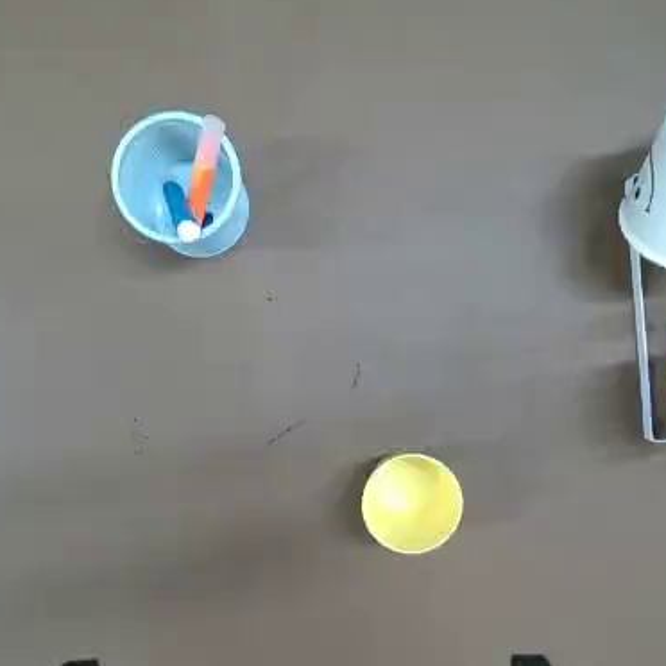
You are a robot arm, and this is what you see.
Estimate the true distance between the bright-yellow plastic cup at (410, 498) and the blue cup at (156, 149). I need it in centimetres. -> 32.4
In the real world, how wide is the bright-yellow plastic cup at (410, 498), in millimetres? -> 77
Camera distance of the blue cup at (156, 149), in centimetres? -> 50.8
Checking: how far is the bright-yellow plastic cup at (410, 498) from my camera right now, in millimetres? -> 543
